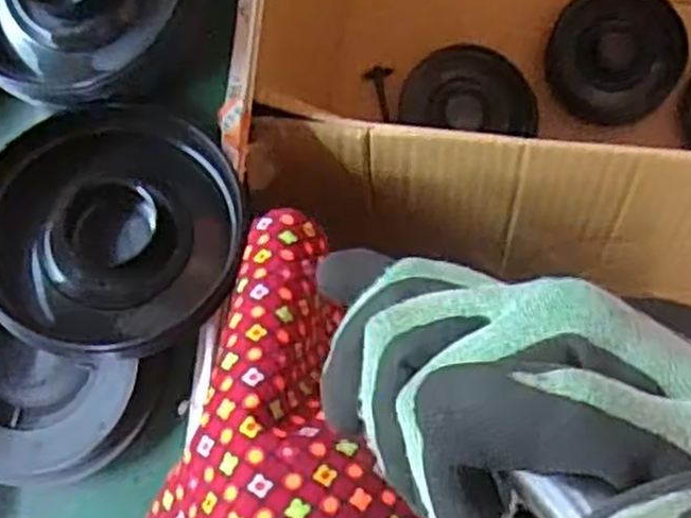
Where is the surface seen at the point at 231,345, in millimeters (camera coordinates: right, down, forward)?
(-45, 35, 334)

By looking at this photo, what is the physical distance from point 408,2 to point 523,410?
0.72 meters

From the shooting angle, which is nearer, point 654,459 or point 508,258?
point 654,459

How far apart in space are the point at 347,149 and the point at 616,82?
418mm

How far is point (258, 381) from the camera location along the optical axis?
318mm

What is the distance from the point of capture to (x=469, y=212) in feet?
1.61

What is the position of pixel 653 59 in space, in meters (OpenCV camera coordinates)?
(0.286, -0.185, 0.754)

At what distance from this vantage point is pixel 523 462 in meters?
0.18

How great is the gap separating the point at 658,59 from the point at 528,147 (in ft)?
1.26

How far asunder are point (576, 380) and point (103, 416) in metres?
0.28

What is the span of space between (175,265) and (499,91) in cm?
45.3

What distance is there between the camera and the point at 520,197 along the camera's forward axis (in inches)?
18.69

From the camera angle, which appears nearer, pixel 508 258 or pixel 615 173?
pixel 615 173

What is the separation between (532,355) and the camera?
199 mm

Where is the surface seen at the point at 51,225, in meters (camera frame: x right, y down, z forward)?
(-0.139, -0.016, 0.399)

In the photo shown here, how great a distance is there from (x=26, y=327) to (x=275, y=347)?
0.438ft

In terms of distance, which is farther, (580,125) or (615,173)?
(580,125)

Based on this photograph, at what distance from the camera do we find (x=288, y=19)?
81.4cm

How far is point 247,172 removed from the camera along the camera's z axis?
1.501 feet

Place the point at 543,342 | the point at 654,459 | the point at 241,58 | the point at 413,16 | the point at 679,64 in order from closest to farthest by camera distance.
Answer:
the point at 654,459, the point at 543,342, the point at 241,58, the point at 679,64, the point at 413,16

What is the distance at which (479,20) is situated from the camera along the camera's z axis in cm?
83.2

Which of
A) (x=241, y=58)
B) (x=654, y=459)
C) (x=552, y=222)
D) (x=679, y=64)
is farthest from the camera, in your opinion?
(x=679, y=64)

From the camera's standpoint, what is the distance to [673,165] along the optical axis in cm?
43.7
